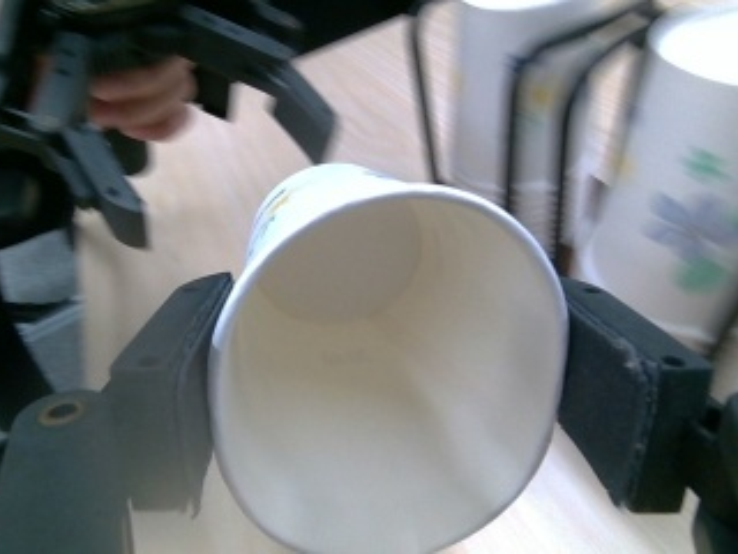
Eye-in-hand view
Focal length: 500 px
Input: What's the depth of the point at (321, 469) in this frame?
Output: about 9.3 cm
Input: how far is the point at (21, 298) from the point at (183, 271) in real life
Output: about 113.2 cm
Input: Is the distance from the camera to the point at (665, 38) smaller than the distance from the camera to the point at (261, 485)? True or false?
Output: false
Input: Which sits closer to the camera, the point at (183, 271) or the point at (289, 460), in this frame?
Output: the point at (289, 460)
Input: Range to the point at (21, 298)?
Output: about 118.8 cm
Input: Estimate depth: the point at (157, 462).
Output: about 6.6 cm
